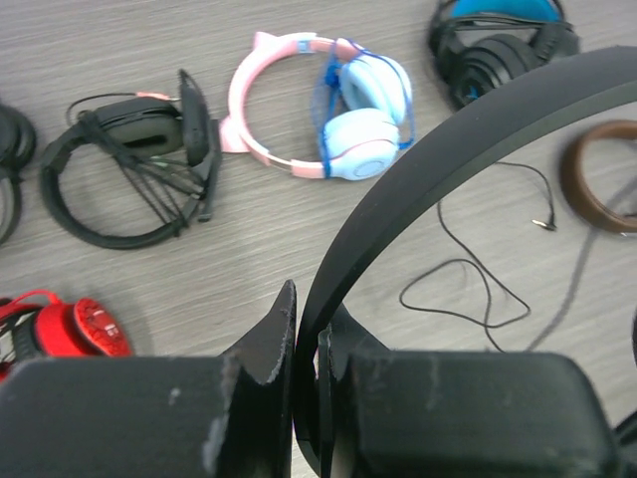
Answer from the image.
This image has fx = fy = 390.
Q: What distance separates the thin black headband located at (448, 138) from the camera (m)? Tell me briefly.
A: The thin black headband located at (448, 138) lies at roughly 0.083 m from the camera.
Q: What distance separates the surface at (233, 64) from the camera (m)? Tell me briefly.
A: The surface at (233, 64) lies at roughly 0.483 m from the camera.
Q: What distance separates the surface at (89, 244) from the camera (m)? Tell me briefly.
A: The surface at (89, 244) lies at roughly 0.414 m from the camera.
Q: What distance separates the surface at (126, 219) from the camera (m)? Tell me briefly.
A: The surface at (126, 219) lies at roughly 0.426 m from the camera.
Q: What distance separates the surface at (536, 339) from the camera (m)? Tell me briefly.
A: The surface at (536, 339) lies at roughly 0.451 m from the camera.
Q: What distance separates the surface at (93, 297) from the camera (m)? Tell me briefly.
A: The surface at (93, 297) lies at roughly 0.404 m from the camera.
